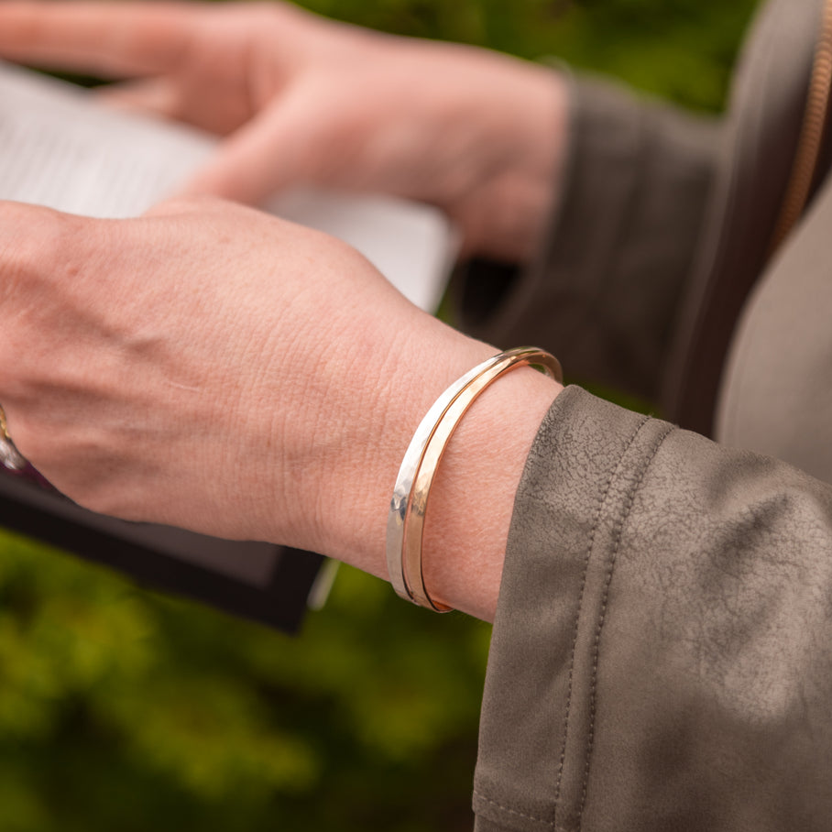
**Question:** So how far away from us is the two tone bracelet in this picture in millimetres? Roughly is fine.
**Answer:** about 293 mm

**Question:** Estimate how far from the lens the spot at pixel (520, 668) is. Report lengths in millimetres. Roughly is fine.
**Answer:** about 284 mm

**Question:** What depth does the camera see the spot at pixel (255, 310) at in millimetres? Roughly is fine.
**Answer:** about 309 mm

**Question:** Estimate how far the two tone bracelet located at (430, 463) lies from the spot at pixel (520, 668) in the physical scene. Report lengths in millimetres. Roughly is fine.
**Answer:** about 48 mm

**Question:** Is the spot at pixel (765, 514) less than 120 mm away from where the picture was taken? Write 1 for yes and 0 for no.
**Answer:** 0

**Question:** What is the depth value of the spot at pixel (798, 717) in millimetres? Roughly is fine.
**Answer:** about 266 mm

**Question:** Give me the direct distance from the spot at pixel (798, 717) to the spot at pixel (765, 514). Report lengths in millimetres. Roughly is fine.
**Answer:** about 42 mm

